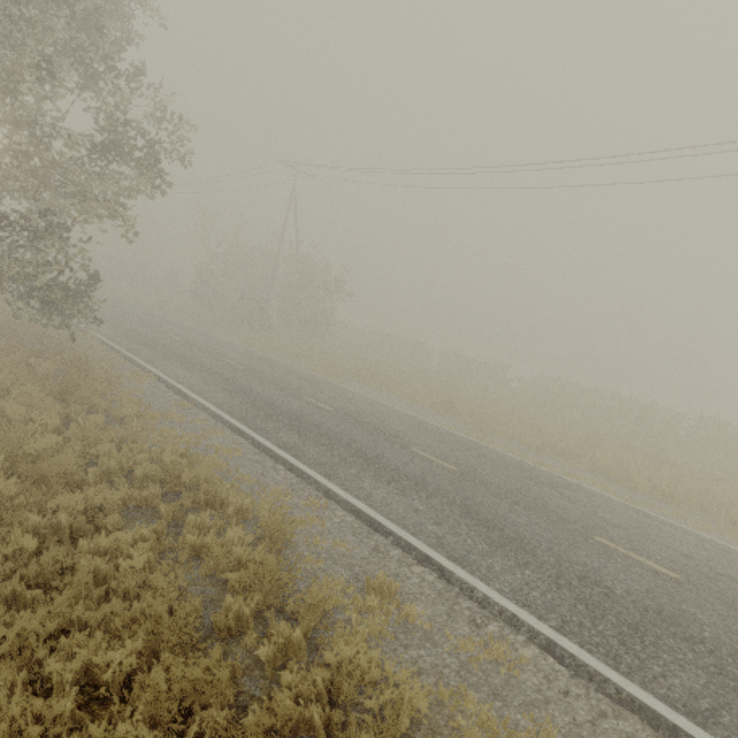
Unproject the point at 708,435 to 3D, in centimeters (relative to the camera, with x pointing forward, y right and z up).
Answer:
(2368, 1555, -308)

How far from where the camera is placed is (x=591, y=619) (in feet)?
23.0

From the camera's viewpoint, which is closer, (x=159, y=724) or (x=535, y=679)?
(x=159, y=724)

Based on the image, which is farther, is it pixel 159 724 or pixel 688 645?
pixel 688 645

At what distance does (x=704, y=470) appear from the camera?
18.0 meters

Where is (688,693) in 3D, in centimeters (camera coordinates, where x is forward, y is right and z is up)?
(588, 368, -374)

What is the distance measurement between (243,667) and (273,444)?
685 cm

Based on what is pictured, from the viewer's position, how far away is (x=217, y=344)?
25110mm

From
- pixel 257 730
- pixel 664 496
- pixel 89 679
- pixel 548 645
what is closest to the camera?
pixel 257 730

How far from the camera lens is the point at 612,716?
5.53 metres

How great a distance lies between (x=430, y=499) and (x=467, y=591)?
2.92 metres

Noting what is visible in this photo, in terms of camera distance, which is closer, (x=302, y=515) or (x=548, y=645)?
(x=548, y=645)

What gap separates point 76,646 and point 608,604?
22.5ft

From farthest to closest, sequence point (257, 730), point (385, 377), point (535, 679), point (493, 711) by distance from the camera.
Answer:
point (385, 377) → point (535, 679) → point (493, 711) → point (257, 730)

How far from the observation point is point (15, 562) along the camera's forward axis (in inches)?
247

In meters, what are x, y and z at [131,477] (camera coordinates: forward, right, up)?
(8.99, -4.15, -1.91)

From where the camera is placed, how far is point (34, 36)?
988cm

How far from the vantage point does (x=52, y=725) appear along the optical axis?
4.04m

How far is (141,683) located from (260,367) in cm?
1685

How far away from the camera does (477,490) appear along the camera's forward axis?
11.2m

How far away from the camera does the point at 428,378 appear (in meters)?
27.9

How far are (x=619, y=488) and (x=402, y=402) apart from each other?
29.1ft
